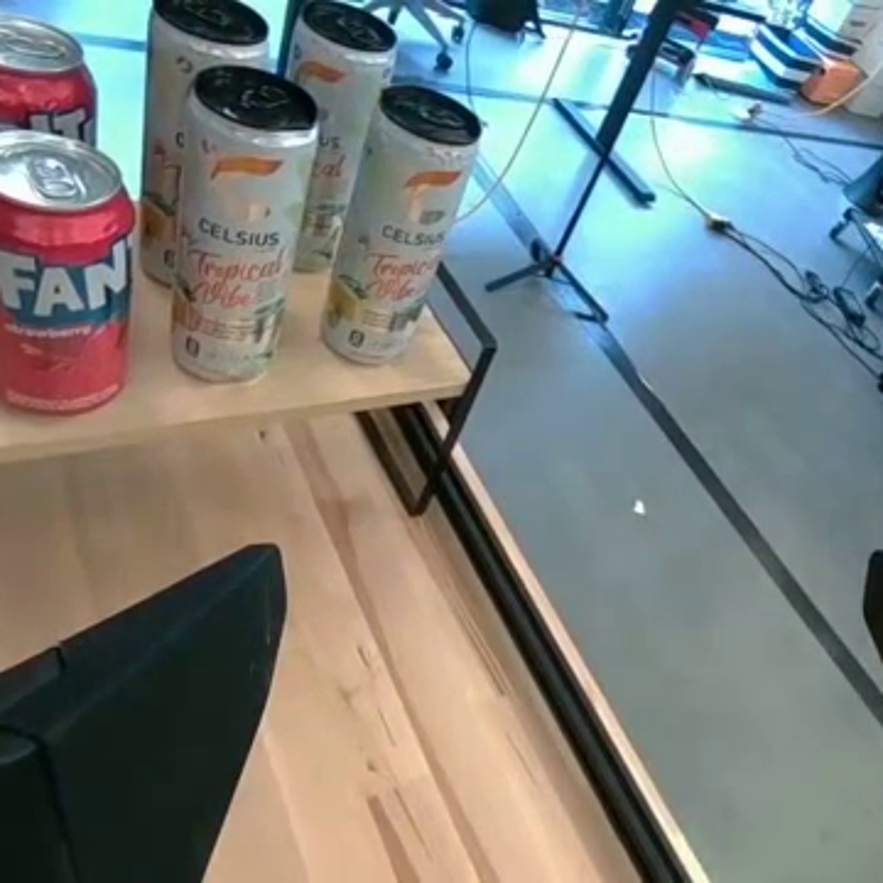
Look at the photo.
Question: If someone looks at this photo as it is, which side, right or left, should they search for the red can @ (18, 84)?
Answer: left

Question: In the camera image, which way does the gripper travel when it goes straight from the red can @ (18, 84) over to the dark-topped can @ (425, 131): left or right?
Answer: right

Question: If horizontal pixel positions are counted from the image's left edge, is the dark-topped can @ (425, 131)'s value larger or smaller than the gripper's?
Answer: smaller

